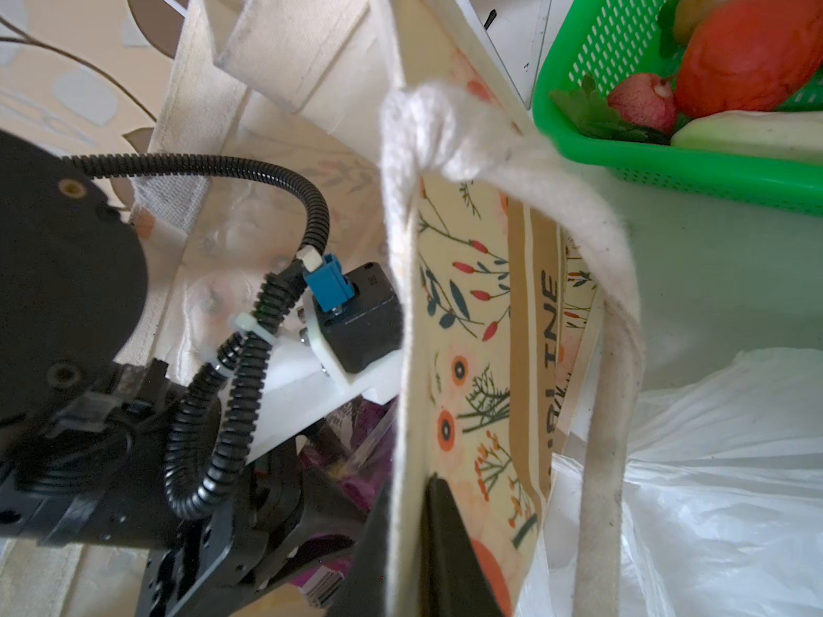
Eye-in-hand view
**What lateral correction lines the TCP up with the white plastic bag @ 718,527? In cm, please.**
Right 18.4 centimeters

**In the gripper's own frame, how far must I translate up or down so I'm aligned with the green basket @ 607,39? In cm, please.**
Up 13.6 centimeters

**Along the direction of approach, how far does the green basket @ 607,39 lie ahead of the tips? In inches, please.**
10.7 inches

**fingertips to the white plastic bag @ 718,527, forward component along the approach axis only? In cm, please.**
6.6 centimeters

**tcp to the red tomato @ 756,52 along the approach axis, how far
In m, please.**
0.192 meters

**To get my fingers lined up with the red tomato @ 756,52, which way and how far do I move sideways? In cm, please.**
Right 21.3 centimeters

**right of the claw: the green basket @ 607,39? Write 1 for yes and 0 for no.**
1

